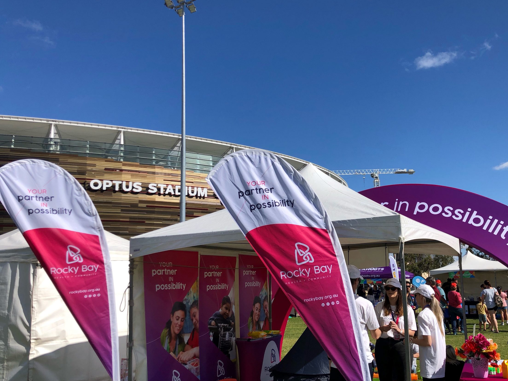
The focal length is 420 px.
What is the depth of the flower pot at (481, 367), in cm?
417.6
